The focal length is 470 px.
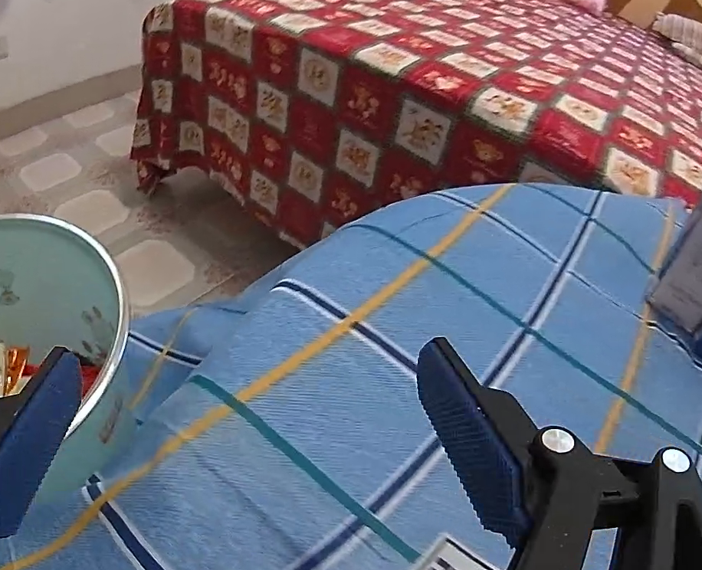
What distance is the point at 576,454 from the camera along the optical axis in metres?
0.076

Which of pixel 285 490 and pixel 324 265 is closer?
pixel 285 490

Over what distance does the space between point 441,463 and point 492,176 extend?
1.583ft

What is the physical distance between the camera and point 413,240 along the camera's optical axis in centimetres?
31.6

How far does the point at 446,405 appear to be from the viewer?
0.339 ft

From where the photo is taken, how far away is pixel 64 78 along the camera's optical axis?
4.697 feet

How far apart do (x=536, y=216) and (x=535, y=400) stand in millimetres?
171

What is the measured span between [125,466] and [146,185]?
1185 mm

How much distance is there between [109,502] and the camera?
17.1cm

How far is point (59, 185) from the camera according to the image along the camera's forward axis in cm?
120.6

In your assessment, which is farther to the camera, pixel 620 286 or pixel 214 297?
pixel 214 297

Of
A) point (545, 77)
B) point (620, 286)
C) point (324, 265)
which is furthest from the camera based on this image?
point (545, 77)

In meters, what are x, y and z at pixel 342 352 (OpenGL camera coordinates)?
(-0.004, -0.035, -0.244)

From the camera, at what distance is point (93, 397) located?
20.6 centimetres

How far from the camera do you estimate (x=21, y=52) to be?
1218 millimetres

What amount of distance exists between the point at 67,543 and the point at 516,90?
27.44 inches

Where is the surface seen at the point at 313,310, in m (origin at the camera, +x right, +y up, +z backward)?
(-0.020, -0.014, -0.261)

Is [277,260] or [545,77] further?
[277,260]

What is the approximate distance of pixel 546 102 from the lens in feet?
1.943

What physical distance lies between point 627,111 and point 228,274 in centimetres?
90.4

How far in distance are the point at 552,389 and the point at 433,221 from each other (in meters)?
0.146

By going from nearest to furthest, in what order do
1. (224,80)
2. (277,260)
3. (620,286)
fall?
(620,286), (224,80), (277,260)

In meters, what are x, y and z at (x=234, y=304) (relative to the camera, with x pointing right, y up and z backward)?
(-0.128, -0.023, -0.513)
